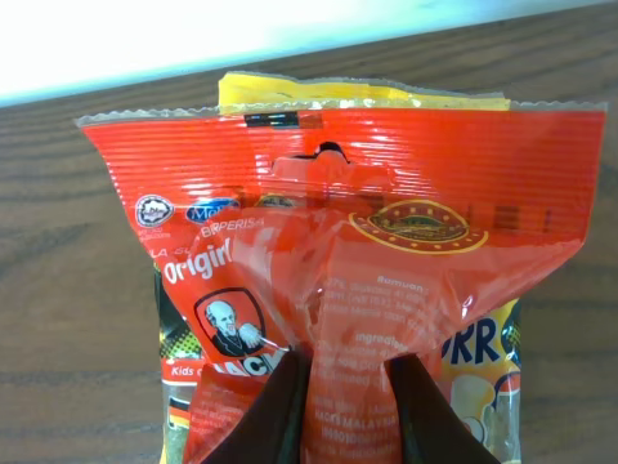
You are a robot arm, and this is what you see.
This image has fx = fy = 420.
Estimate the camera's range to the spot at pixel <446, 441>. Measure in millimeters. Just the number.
59

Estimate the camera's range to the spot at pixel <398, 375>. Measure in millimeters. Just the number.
81

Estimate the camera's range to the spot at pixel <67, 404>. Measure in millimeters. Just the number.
171

